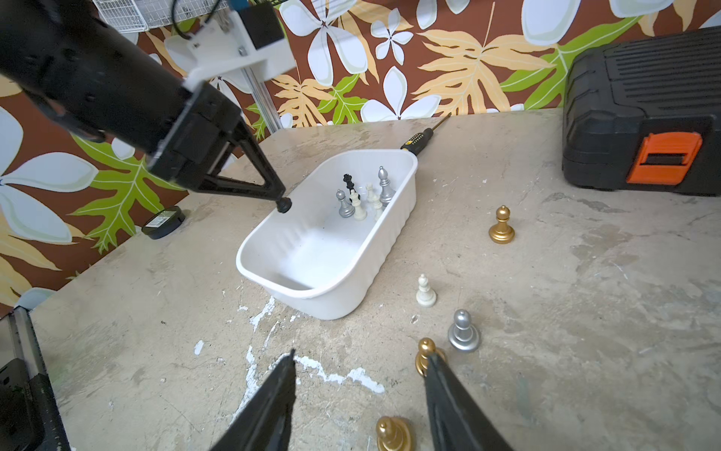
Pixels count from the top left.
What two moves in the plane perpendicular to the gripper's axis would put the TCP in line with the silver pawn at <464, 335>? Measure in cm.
Right: 9cm; down: 8cm.

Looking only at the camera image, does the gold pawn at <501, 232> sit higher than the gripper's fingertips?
Yes.

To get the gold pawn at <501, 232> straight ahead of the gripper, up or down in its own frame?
Down.

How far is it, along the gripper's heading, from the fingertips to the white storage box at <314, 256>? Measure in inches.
Roughly 9in.

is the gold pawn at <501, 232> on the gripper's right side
Yes.

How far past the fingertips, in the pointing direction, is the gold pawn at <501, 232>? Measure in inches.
Roughly 7in.

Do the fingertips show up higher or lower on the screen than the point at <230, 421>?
Higher.

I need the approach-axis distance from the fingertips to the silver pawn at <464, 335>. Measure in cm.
Roughly 9cm.

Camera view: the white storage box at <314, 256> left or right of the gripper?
Left.

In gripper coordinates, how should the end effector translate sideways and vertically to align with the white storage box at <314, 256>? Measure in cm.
Left: 6cm; down: 11cm.

